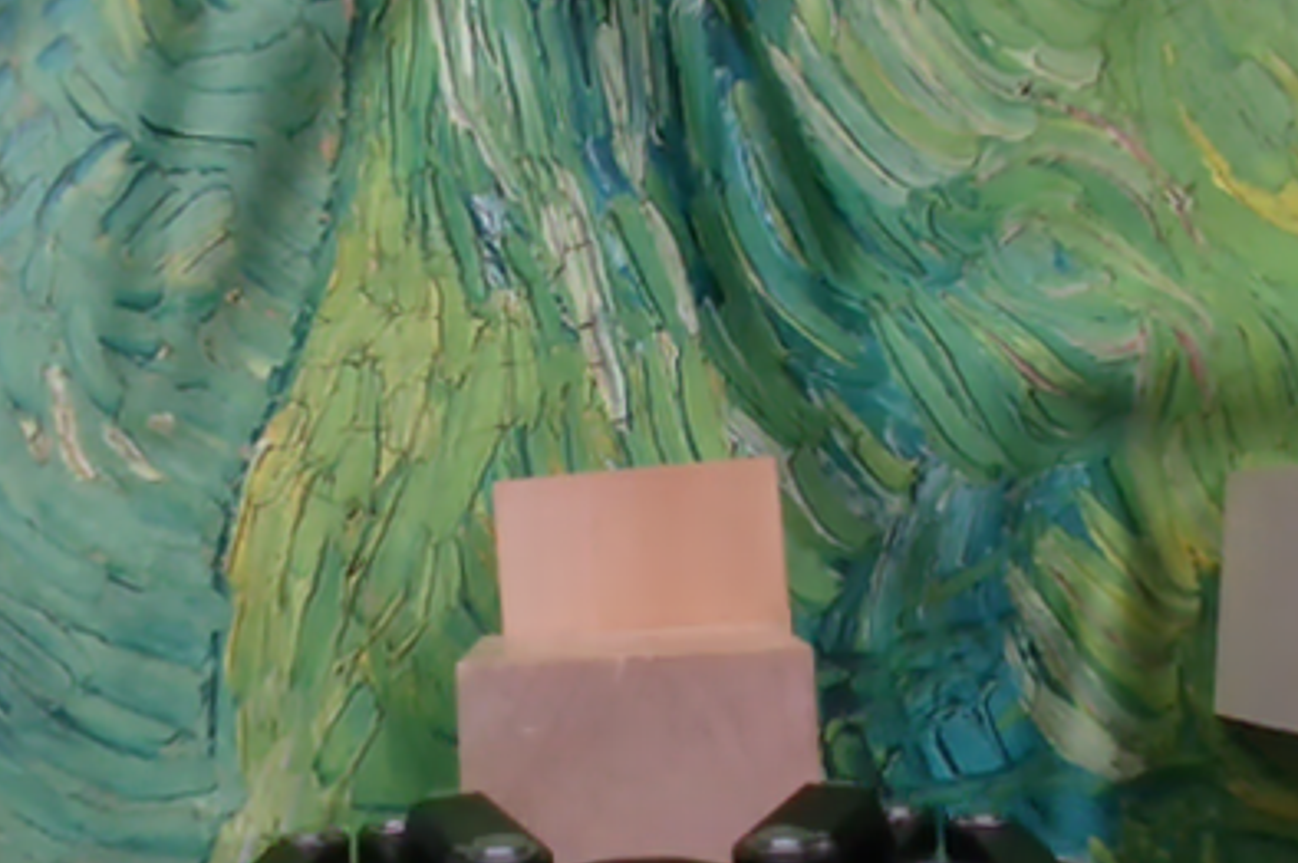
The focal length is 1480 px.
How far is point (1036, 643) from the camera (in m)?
0.355
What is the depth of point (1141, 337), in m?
0.348
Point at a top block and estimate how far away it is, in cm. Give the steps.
Position in the image: (640, 548)
Edges: (498, 560), (780, 546)
Size in pixels = √((780 - 498)² + (560 - 546)²) = 282 px
True size ≈ 5.6 cm
Distance from the camera = focal length · true size / size in pixels = 1480 · 5.6 / 282 = 29.4 cm
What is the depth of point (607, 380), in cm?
35.6
